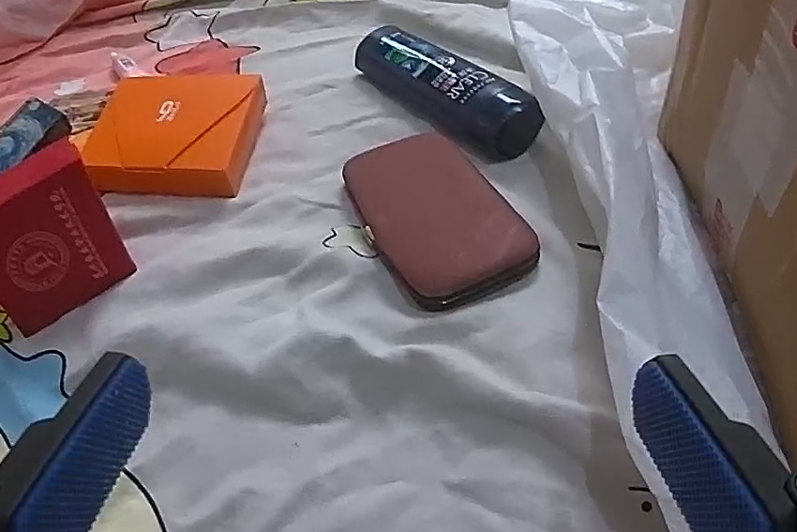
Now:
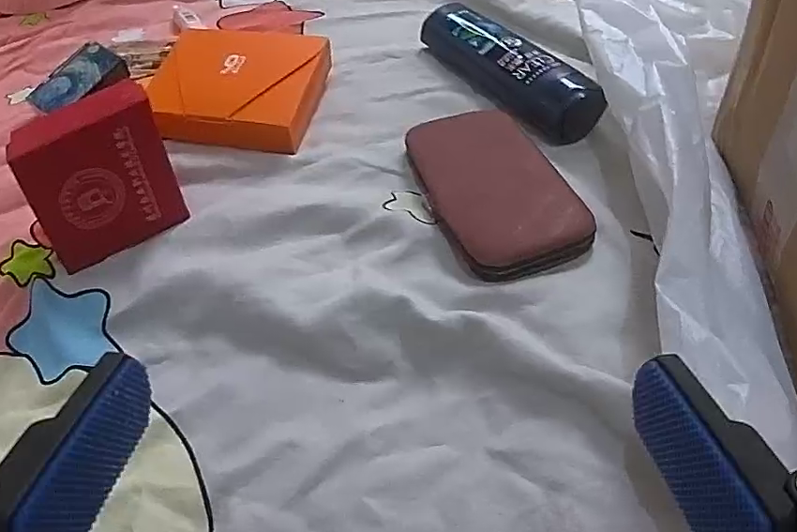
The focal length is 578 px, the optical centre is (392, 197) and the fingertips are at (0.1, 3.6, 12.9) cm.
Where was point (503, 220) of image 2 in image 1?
[445, 247]
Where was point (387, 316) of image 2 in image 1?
[334, 356]
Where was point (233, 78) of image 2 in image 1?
[169, 125]
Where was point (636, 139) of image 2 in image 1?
[573, 151]
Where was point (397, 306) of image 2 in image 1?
[342, 346]
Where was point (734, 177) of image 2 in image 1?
[682, 176]
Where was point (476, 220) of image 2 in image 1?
[417, 250]
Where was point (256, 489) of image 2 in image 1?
out of view
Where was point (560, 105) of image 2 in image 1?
[497, 121]
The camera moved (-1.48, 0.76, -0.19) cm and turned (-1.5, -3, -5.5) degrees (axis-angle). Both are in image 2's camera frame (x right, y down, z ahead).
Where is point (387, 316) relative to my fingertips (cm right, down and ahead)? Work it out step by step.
In image 1: (334, 356)
Lens distortion: too large to triangulate
Depth by eye ≈ 22.0 cm
Right of the camera = (x - centre x) · depth / focal length = (387 - 392) · 22.0 / 578 = -0.2 cm
Down from the camera = (y - centre y) · depth / focal length = (316 - 197) · 22.0 / 578 = 4.5 cm
From the fingertips = (right, down, depth) - fingertips = (-0.2, 4.5, 22.0) - (0.1, 3.6, 12.9) = (-0.3, 0.9, 9.1) cm
Between the fingers? no
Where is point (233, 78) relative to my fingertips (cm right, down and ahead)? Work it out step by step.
In image 1: (169, 125)
Lens distortion: too large to triangulate
Depth by eye ≈ 31.3 cm
Right of the camera ≈ -8.9 cm
Down from the camera ≈ -6.8 cm
From the fingertips = (right, down, depth) - fingertips = (-8.9, -6.8, 31.3) - (0.1, 3.6, 12.9) = (-9.0, -10.4, 18.4) cm
Between the fingers? no
